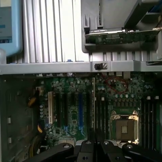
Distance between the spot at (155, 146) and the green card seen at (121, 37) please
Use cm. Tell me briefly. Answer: It's about 29.2 cm.
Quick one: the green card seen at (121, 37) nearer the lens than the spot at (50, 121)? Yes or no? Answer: Yes
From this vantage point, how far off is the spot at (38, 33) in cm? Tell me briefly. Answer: Its depth is about 38.7 cm.
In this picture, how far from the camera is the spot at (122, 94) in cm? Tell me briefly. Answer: 34.7 cm.
